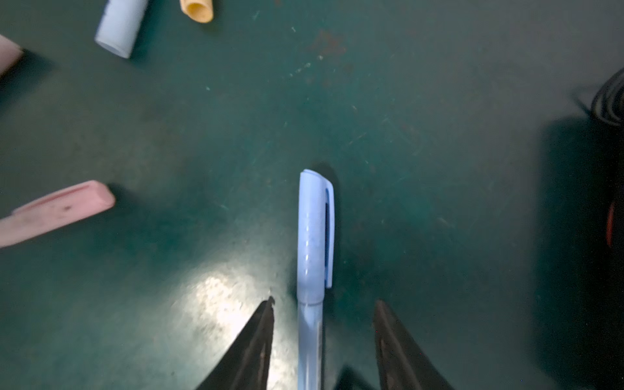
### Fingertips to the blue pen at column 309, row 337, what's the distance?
19 mm

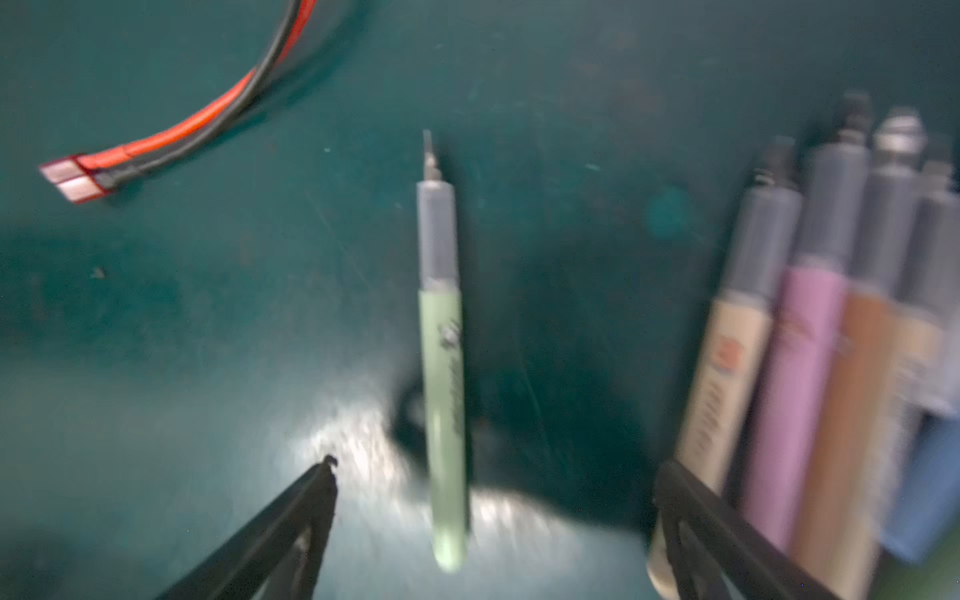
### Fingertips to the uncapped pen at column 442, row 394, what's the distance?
28 mm

